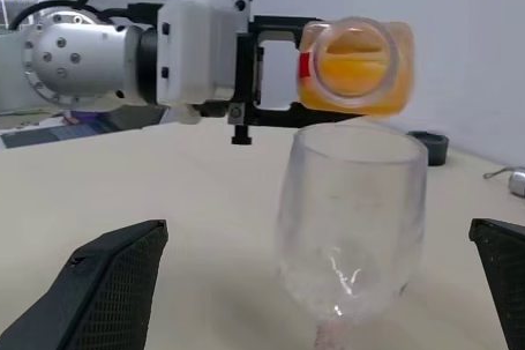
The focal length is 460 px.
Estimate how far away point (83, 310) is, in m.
0.065
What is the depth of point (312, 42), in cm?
20.8
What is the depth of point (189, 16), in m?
0.197
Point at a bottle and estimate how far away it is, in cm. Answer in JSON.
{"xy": [354, 69], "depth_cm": 20.5}
